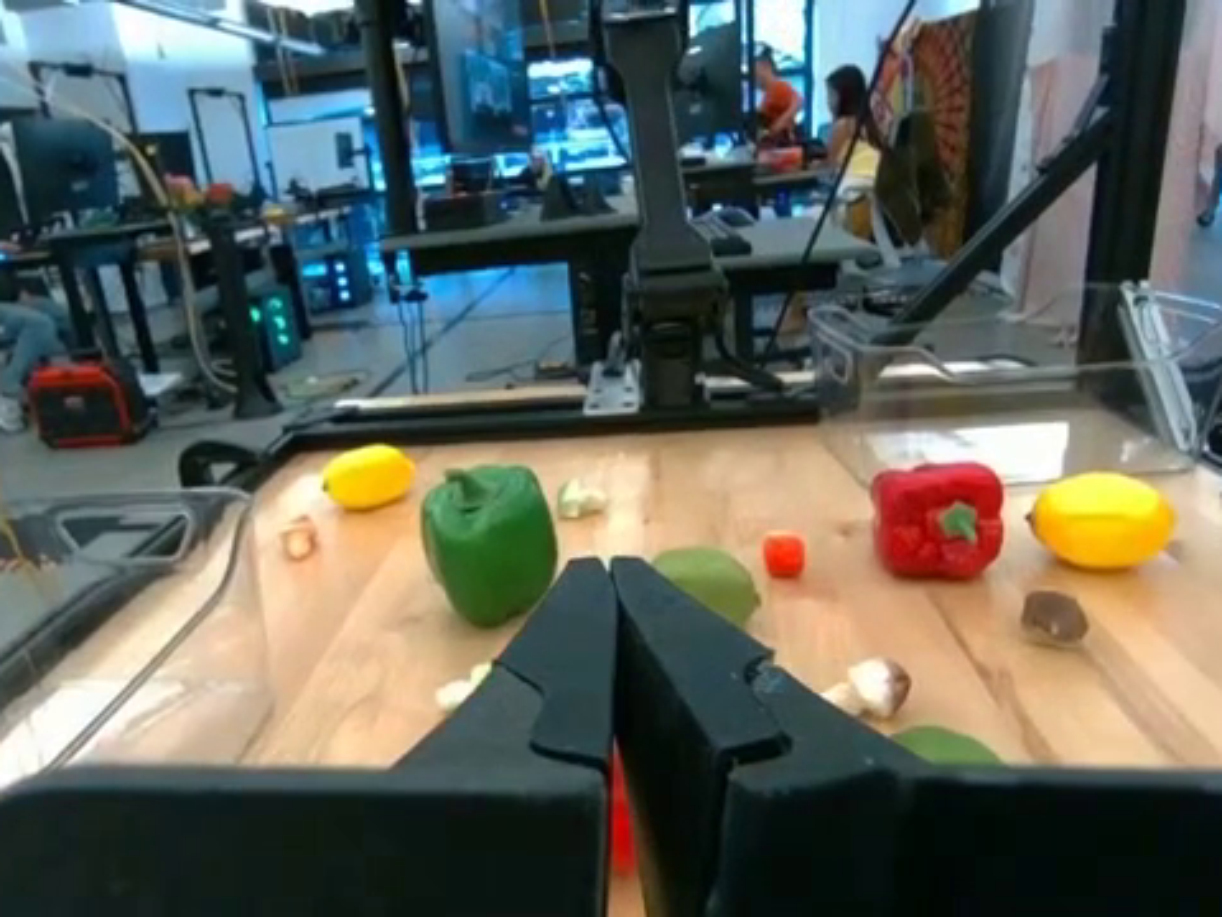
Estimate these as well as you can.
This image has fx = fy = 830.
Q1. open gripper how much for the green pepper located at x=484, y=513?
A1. about 7.3 cm

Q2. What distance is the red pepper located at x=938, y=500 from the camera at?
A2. about 45.4 cm

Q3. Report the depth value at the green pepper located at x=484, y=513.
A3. about 44.3 cm

